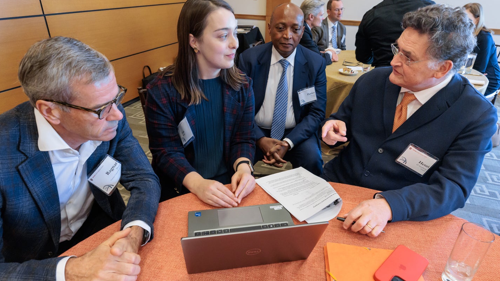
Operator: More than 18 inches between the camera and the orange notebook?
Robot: Yes
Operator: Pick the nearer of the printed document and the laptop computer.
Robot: The laptop computer
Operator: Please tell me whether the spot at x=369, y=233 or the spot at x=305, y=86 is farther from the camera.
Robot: The spot at x=305, y=86
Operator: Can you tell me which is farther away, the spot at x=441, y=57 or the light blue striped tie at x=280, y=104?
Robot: The light blue striped tie at x=280, y=104
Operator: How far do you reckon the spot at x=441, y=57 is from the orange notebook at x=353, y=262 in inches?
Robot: ~27.4 inches
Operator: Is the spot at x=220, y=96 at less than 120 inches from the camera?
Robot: Yes
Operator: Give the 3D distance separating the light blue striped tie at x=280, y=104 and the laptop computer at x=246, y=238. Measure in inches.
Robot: ~45.8 inches
